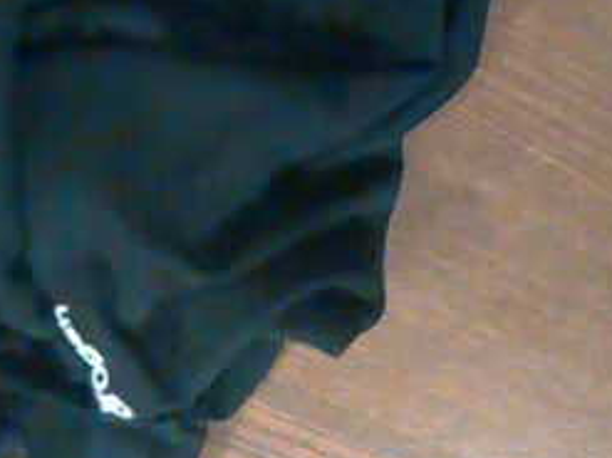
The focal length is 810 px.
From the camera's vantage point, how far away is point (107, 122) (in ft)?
0.846

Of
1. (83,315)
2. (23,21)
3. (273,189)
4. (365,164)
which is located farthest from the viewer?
(365,164)

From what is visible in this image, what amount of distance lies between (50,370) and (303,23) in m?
0.160

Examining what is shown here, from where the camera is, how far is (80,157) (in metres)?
0.255

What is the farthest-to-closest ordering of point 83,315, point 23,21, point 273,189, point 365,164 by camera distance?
point 365,164
point 273,189
point 83,315
point 23,21

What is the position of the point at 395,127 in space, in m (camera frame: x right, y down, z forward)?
(0.036, -0.041, 0.318)

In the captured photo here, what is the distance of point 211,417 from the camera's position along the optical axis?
1.103 ft

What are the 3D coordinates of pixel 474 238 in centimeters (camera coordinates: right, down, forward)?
(7.3, 0.4, 34.1)

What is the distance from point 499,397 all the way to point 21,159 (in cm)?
21.1

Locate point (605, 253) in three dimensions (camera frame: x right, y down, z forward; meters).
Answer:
(0.132, 0.011, 0.339)

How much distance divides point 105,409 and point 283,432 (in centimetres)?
8.1

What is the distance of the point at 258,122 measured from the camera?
281 millimetres

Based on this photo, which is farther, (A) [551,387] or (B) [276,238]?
(A) [551,387]

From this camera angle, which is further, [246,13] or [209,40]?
[246,13]

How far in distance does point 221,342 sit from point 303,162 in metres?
0.072

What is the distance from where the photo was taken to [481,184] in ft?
1.118

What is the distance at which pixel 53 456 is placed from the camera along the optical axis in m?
0.317

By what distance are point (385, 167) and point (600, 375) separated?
132 millimetres

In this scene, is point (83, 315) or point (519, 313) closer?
point (83, 315)

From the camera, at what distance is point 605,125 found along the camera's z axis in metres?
0.339

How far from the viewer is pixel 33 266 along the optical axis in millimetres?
269

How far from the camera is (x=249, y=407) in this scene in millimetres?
346

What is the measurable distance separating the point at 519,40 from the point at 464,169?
0.203 ft
